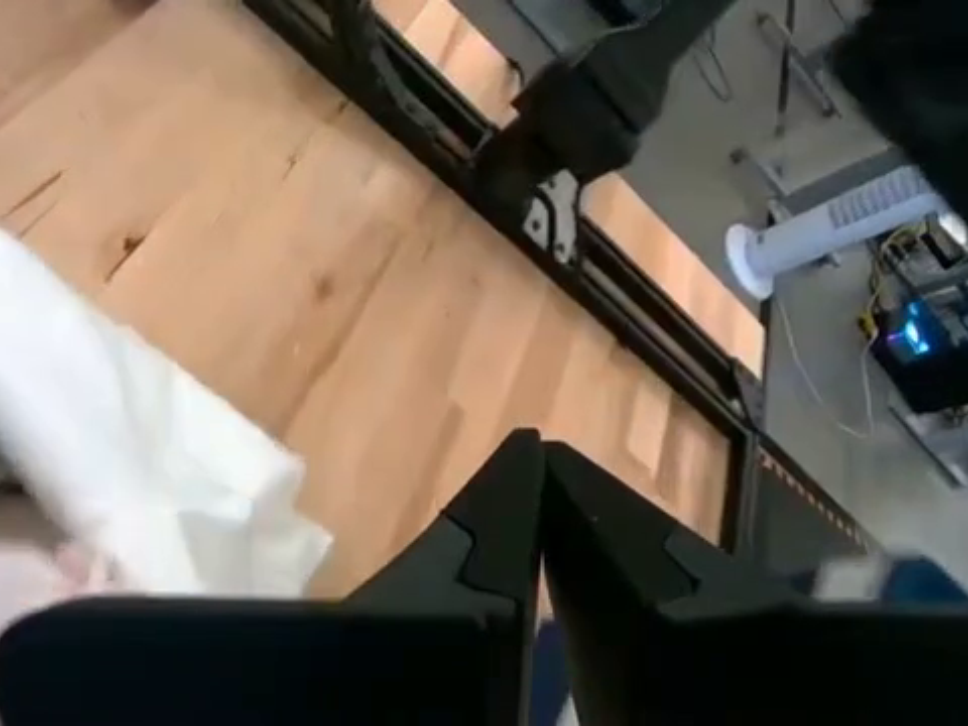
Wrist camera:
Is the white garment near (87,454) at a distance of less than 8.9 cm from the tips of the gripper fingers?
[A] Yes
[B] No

[B]

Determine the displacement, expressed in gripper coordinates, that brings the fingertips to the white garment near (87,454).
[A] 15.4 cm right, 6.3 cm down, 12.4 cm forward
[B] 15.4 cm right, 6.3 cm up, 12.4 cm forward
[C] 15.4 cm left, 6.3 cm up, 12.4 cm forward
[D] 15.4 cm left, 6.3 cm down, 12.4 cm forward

[D]

